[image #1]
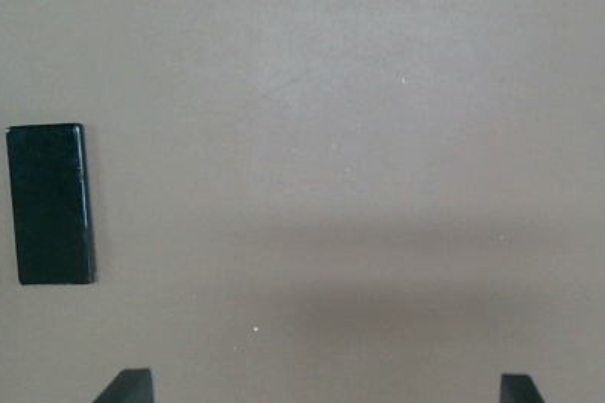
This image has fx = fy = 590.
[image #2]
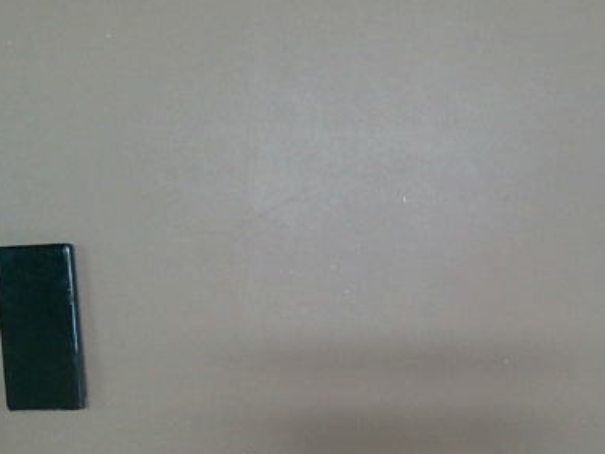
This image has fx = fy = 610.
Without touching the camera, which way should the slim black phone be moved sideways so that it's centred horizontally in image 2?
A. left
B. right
B
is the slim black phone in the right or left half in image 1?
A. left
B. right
A
